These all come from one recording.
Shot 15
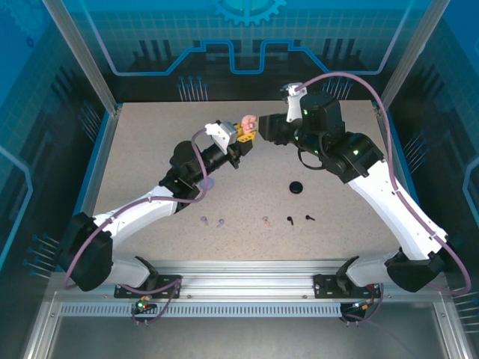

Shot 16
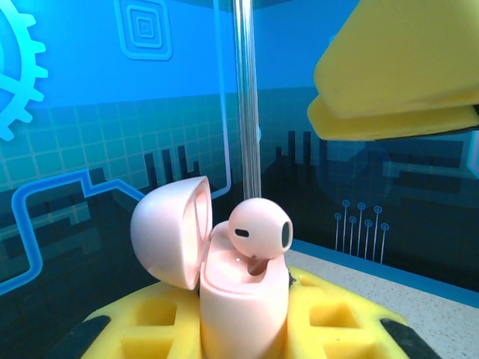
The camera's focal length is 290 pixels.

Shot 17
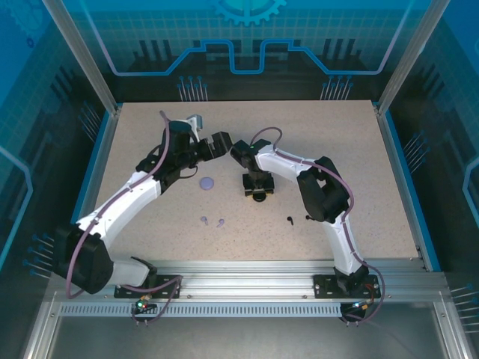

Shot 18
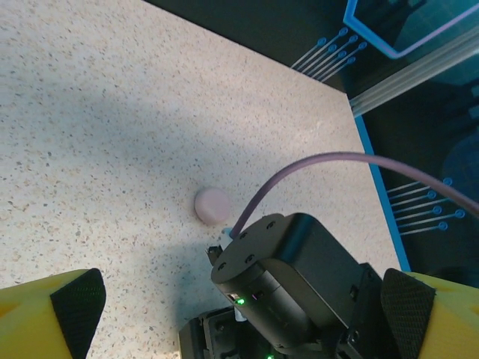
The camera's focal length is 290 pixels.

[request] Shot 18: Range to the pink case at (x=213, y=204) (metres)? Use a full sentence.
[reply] Relative to the camera, the pink case at (x=213, y=204) sits at a depth of 0.365 meters.
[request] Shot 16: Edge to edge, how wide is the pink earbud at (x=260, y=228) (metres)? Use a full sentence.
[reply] To grasp the pink earbud at (x=260, y=228), the gripper must open about 0.016 meters.
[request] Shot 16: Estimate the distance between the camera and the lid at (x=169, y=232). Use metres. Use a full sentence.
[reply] Along the camera's viewing axis, the lid at (x=169, y=232) is 0.058 meters out.
